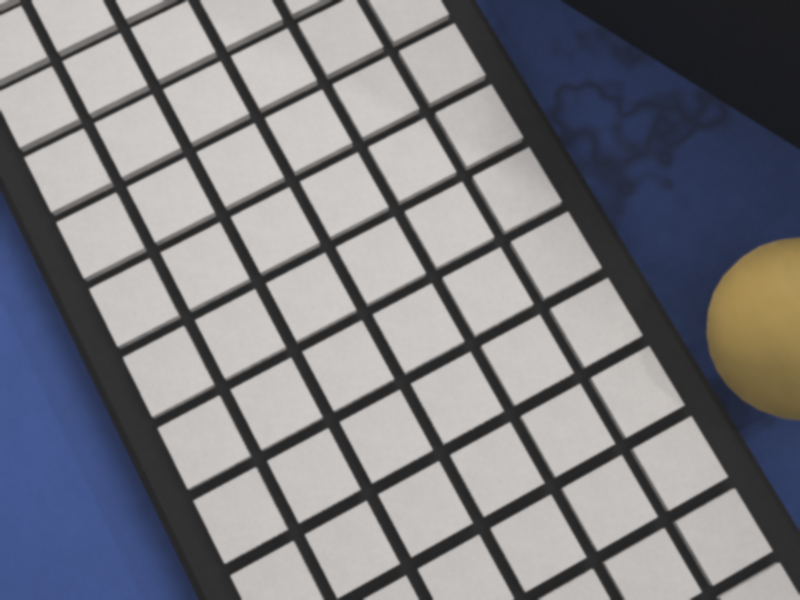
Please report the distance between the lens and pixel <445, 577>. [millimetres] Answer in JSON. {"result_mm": 253}
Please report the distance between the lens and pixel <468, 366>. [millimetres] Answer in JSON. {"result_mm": 264}
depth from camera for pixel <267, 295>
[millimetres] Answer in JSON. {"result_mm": 271}
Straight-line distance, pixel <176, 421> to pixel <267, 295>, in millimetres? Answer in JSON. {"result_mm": 37}
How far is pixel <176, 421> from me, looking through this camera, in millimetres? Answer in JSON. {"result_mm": 261}
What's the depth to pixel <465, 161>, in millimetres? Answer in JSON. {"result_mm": 276}
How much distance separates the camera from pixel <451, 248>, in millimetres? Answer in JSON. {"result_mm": 271}
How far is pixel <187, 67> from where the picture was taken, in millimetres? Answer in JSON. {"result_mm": 283}
